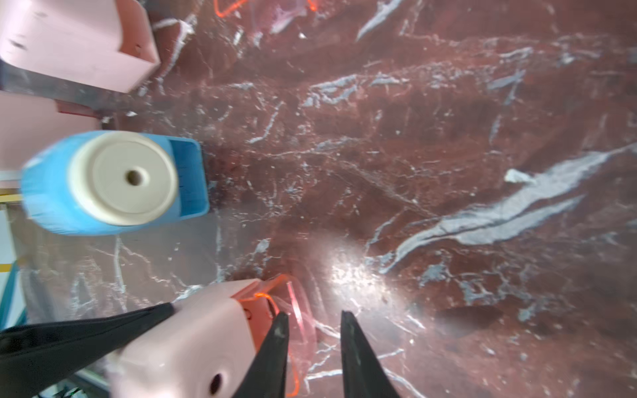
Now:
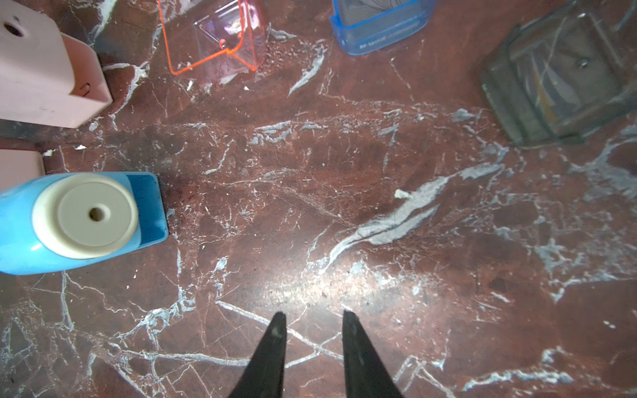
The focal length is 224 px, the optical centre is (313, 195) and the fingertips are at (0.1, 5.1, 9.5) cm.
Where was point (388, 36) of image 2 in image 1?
out of view
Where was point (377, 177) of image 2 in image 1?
[479, 151]
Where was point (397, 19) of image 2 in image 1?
out of view
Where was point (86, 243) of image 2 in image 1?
[122, 208]
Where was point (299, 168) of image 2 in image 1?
[363, 137]
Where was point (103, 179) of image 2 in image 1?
[142, 139]
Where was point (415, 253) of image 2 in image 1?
[530, 263]
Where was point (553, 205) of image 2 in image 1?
out of view
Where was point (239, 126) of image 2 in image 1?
[290, 84]
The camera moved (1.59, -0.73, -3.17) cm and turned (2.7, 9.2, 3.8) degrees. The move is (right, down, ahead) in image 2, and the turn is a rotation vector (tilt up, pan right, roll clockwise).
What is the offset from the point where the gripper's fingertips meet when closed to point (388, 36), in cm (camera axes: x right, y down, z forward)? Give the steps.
Match in image 1: out of view, so can't triangulate
Estimated depth: about 13.5 cm
Right of the camera: about 4.6 cm
Down from the camera: about -9.0 cm
From the fingertips = (right, down, depth) - fingertips = (4.6, -9.0, 13.5) - (0.1, 5.1, 9.5) = (4.5, -14.1, 4.0) cm
If I closed now, would that point be between the fingertips? no
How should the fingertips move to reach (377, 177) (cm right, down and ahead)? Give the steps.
Match in image 1: (479, 151)
Lens distortion: small
Corrected for the turn = (479, 151) rotated by (-2.7, -9.2, -3.8) degrees = (425, 157)
Disparity in x = 425 - 377 = 48 px
Pixels from centre = 425 - 313 = 112 px
Depth = (focal length * move right - pixels from centre * move ahead) / disparity = (224 * 1.59 - 112 * (-3.17)) / 48 = (356.16 - (-355.04)) / 48 = 711.2 / 48 = 14.8 cm
Right of the camera = (x - centre x) * depth / focal length = (377 - 313) * 14.8 / 224 = 4.2 cm
Down from the camera = (y - centre y) * depth / focal length = (177 - 195) * 14.8 / 224 = -1.2 cm
From the fingertips = (right, down, depth) - fingertips = (4.2, -1.2, 14.8) - (0.1, 5.1, 9.5) = (4.1, -6.3, 5.3) cm
If I closed now, would that point be between the fingertips? no
